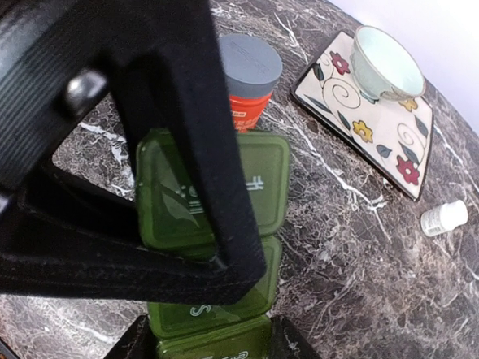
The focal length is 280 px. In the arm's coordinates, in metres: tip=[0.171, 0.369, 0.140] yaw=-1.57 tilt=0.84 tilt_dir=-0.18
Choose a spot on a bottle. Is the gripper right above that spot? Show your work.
Bottle: at (443, 218)
Spot straight below the gripper: (212, 328)
Gap right in the picture ≈ 0.295 m
Gap up in the picture ≈ 0.070 m
Picture right, in the arm's axes = (cos(yaw), sin(yaw)) = (cos(-1.57), sin(-1.57)) = (0.001, -1.000)
Picture up, in the arm's axes = (-sin(yaw), cos(yaw)) = (1.000, 0.001)
Move = gap right × picture right + gap up × picture up = 0.295 × (0.001, -1.000) + 0.070 × (1.000, 0.001) = (0.070, -0.295) m
Target = tip + move = (0.171, 0.369) + (0.070, -0.295) = (0.241, 0.074) m
Distance to move = √(0.070² + (-0.295)²) = 0.303 m
Lined up (within 0.02 m)? 0.303 ≥ 0.02, so no
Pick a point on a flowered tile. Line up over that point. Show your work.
Flowered tile: at (389, 131)
Spot straight below the gripper: (212, 328)
Gap right in the picture ≈ 0.264 m
Gap up in the picture ≈ 0.198 m
Picture right, in the arm's axes = (cos(yaw), sin(yaw)) = (cos(-1.57), sin(-1.57)) = (0.001, -1.000)
Picture up, in the arm's axes = (-sin(yaw), cos(yaw)) = (1.000, 0.001)
Move = gap right × picture right + gap up × picture up = 0.264 × (0.001, -1.000) + 0.198 × (1.000, 0.001) = (0.198, -0.264) m
Target = tip + move = (0.171, 0.369) + (0.198, -0.264) = (0.369, 0.105) m
Distance to move = √(0.198² + (-0.264)²) = 0.330 m
Lined up before moving (within 0.02 m)? 0.330 ≥ 0.02, so no
